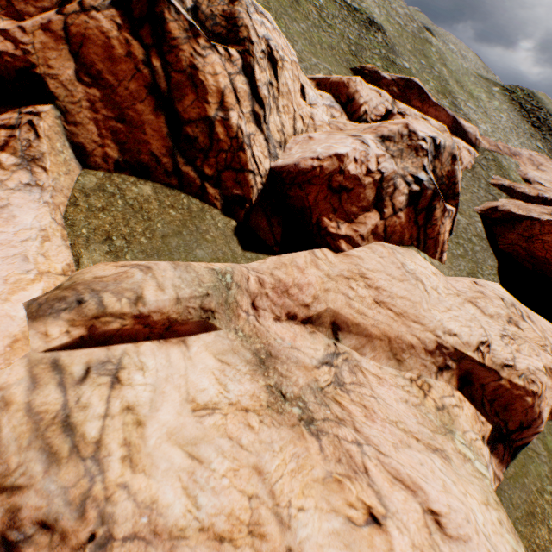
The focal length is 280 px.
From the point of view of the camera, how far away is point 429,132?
1944 cm

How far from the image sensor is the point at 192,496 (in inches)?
272

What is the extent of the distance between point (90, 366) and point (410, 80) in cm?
4042

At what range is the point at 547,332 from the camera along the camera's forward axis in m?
17.1

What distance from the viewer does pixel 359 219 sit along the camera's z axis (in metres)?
16.4

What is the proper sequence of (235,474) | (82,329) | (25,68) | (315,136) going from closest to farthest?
(235,474) → (82,329) → (25,68) → (315,136)

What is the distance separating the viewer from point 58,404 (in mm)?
7270

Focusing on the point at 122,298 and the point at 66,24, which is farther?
the point at 66,24

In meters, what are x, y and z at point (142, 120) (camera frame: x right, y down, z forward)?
(-6.57, -7.67, 13.60)

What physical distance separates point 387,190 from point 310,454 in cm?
1451

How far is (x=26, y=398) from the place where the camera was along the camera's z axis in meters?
7.04

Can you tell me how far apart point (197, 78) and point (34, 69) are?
22.7 ft

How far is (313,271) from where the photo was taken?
14.0 m

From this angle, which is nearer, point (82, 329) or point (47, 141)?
point (82, 329)

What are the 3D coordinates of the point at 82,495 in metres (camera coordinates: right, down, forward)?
(-4.43, 5.03, 6.32)

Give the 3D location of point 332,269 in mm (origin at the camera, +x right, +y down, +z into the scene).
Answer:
(2960, -339, 14461)

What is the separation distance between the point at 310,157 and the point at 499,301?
46.6 feet

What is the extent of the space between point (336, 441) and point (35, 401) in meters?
8.37

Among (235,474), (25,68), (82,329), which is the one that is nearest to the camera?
(235,474)

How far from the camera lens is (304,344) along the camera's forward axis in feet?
39.4

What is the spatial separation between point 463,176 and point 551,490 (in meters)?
28.1

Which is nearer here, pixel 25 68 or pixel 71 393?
pixel 71 393

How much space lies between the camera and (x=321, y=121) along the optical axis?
20844 millimetres
